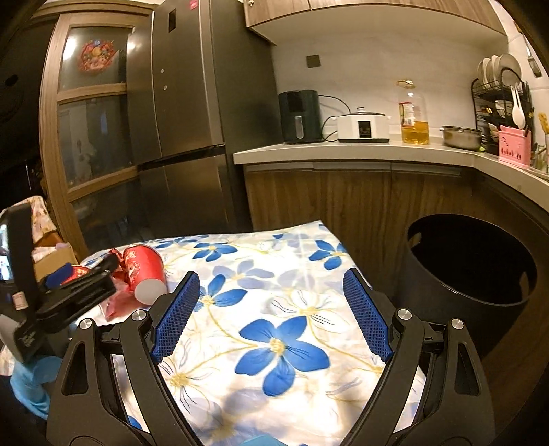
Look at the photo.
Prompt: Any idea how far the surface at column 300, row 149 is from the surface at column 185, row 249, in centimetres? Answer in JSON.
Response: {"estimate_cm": 54.9}

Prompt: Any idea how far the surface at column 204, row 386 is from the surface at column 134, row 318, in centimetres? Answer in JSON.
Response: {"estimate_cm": 14.4}

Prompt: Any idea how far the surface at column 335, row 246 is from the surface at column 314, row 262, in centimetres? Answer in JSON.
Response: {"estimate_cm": 7.5}

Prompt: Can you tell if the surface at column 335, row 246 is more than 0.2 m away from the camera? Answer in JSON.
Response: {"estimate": true}

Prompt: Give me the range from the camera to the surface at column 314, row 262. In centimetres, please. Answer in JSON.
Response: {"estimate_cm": 35.5}

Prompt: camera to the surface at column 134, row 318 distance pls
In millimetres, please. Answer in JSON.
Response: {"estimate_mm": 65}

